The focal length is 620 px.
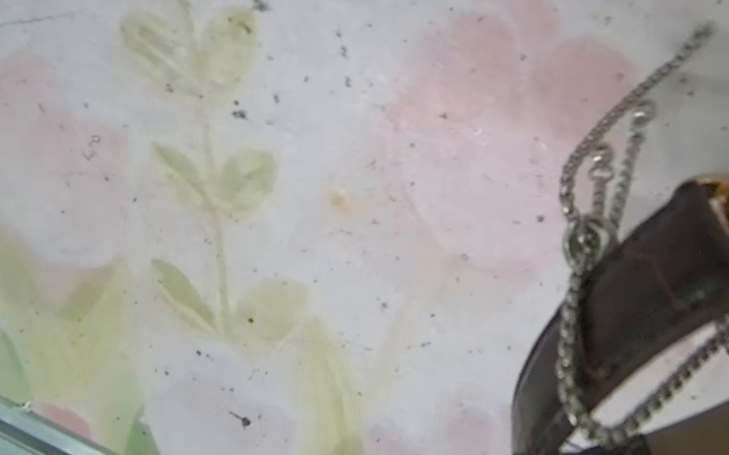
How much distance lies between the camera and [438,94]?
14.3cm

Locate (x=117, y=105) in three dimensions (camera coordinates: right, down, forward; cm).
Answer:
(-6.4, -3.2, 18.9)

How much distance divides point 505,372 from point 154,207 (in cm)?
10.9

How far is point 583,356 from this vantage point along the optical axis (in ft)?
0.277

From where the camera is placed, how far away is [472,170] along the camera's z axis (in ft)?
0.484

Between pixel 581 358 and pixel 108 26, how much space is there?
14.8cm

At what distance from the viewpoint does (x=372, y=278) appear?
0.177 m

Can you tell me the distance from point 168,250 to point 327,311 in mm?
52

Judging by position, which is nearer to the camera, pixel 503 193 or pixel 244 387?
pixel 503 193

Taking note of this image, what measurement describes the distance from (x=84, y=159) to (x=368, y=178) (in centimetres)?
9.0

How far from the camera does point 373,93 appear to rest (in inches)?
5.94

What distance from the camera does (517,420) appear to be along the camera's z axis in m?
0.099

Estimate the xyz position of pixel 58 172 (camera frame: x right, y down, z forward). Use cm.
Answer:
(-8.6, -1.7, 21.2)

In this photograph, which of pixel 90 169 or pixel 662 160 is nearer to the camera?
pixel 662 160

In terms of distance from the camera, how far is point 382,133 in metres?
0.154

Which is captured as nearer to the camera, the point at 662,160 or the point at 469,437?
the point at 662,160

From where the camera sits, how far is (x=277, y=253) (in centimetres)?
18.8
